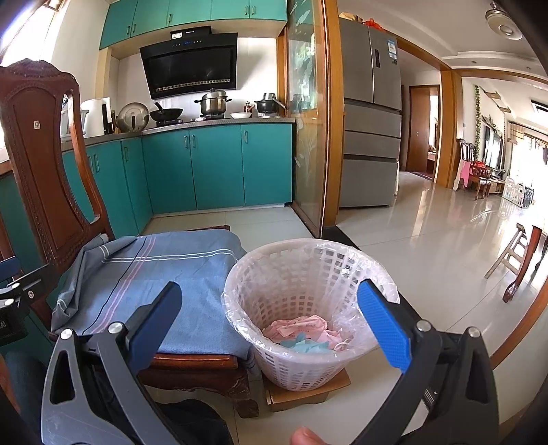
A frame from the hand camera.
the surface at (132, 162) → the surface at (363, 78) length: 1.97 m
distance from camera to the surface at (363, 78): 1.36 m
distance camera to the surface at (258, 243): 1.36 m
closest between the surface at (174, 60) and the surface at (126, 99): The surface at (174, 60)
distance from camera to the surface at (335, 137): 1.27 m
